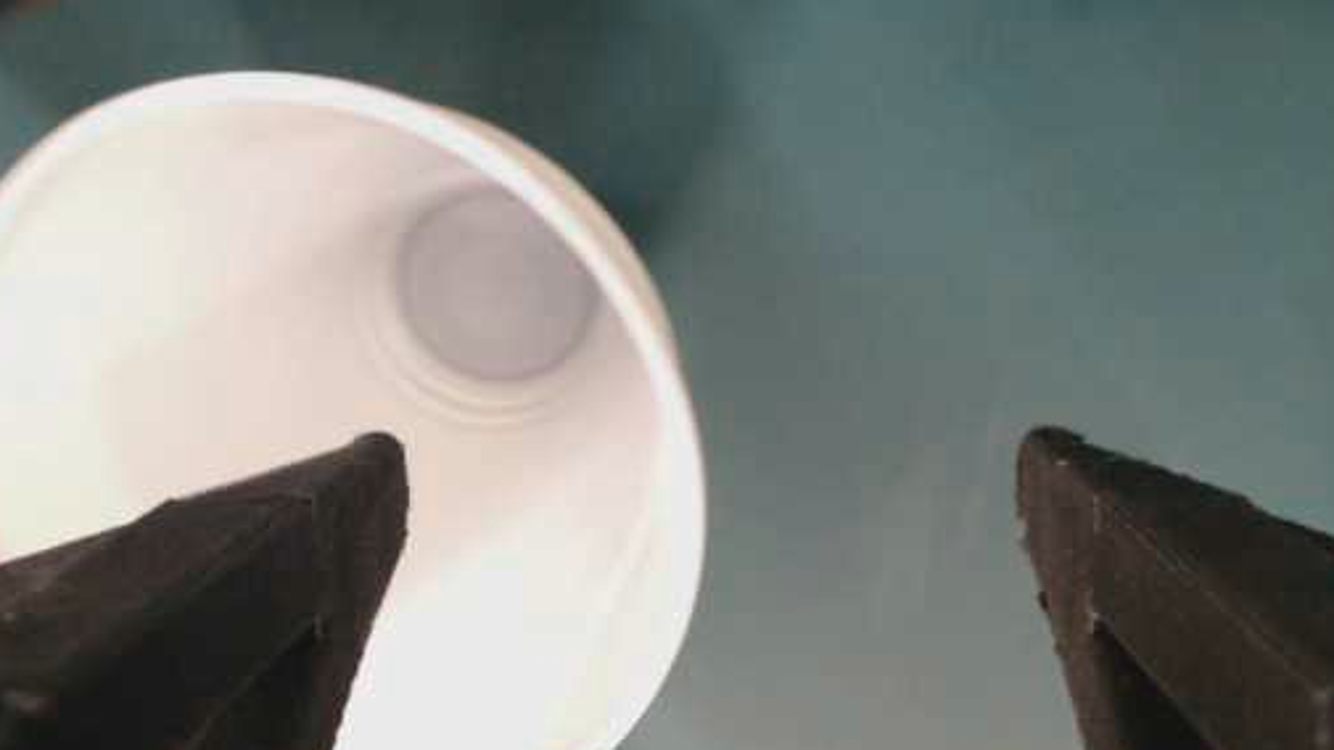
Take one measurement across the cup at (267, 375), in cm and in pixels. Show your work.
Real span ~ 8.5 cm
Edge pixels: (5, 177), (666, 677)
Span in pixels = sqrt((666 - 5)**2 + (677 - 177)**2) = 829 px
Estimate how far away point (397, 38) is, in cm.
22.3
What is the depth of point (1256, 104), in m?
0.216
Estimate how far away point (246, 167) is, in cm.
19.2
